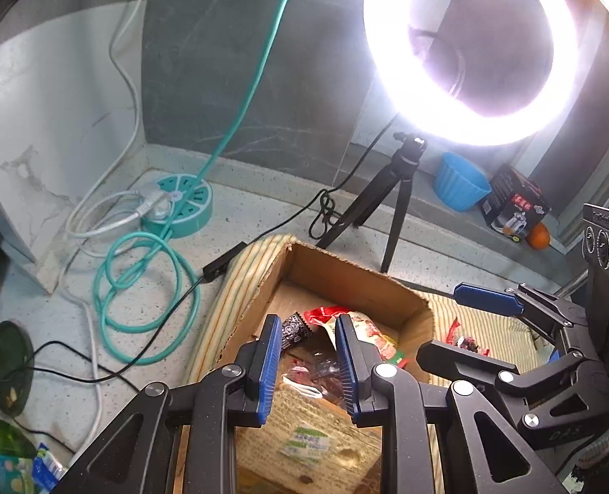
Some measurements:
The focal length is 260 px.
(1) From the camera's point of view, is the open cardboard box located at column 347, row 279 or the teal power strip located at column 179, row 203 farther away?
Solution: teal power strip
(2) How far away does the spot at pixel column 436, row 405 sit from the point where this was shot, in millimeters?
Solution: 61
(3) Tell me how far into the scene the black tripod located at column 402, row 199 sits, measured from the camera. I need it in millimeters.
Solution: 296
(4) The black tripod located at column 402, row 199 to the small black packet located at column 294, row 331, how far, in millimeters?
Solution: 199
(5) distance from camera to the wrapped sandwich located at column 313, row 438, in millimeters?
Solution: 149
